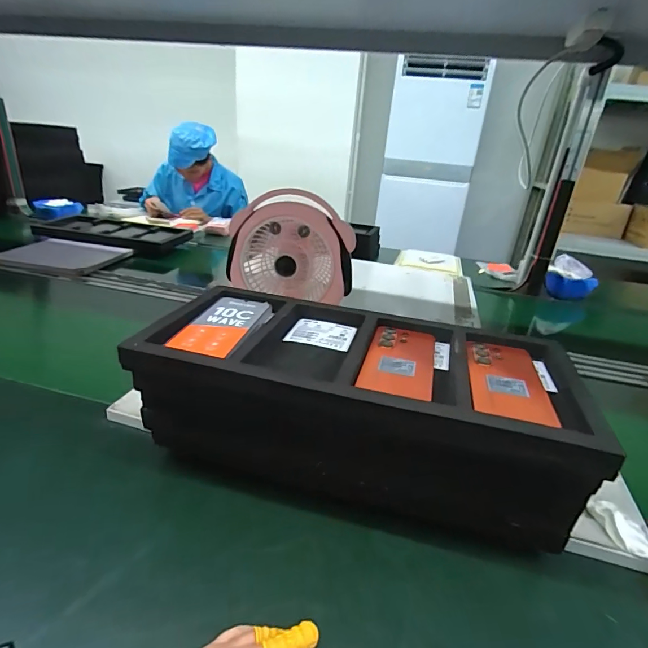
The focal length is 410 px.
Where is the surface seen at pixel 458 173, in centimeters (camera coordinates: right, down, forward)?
(71.5, -80.5, 217.0)

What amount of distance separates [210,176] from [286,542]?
1.791m

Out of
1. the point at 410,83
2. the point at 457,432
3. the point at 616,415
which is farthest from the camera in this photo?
the point at 410,83

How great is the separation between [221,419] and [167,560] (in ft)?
0.488

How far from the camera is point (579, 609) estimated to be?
15.35 inches

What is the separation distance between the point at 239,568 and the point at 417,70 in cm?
234.5

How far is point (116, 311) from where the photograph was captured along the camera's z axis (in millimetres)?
1071

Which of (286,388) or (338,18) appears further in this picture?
(338,18)

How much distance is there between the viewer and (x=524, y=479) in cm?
37.7

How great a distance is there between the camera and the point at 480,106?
205.0 centimetres

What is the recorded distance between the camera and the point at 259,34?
45.24 inches

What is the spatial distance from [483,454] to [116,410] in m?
0.492

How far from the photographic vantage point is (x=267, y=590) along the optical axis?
0.400 meters

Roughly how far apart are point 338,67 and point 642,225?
169.7 centimetres

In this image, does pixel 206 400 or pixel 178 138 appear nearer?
pixel 206 400

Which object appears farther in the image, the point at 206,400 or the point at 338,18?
the point at 338,18

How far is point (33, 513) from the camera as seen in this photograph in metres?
0.468

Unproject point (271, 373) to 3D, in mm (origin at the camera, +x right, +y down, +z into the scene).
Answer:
(-53, 50, 405)

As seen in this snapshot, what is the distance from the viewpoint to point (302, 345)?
515 mm

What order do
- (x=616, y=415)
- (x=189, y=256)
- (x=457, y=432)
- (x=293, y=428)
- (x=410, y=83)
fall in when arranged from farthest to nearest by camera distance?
(x=410, y=83) > (x=189, y=256) > (x=616, y=415) > (x=293, y=428) > (x=457, y=432)

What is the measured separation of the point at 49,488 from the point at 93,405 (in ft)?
0.467

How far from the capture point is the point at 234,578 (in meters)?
0.408

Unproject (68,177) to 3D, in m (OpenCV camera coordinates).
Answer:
(-1.102, -0.631, 1.752)
